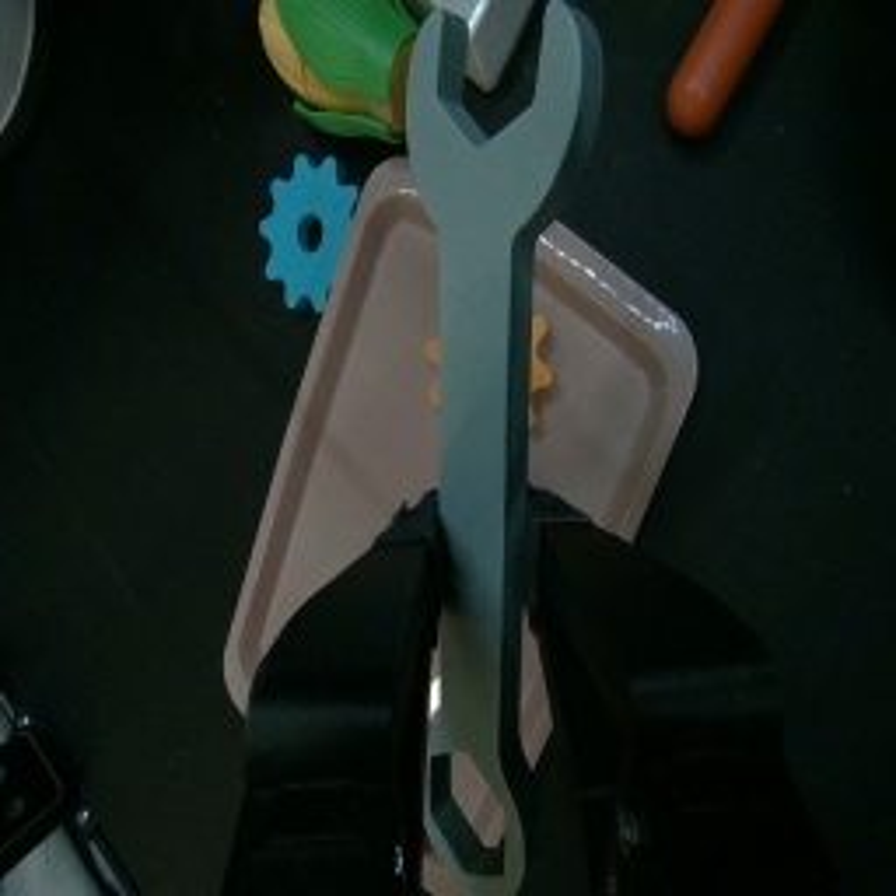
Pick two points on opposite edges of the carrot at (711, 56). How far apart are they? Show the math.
True size ~ 1.9 cm
Edge pixels: (691, 45), (743, 74)
Apparent size = sqrt((743 - 691)**2 + (74 - 45)**2) = 60 px
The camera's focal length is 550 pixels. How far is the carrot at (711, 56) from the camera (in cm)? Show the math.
Depth = focal length * true size / apparent size = 550 * 1.9 / 60 = 17.4 cm
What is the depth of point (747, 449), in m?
0.194
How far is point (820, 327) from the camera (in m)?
0.186
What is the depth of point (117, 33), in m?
0.282
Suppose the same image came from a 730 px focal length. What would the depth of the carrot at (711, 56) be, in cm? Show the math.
Depth = focal length * true size / apparent size = 730 * 1.9 / 60 = 23.1 cm
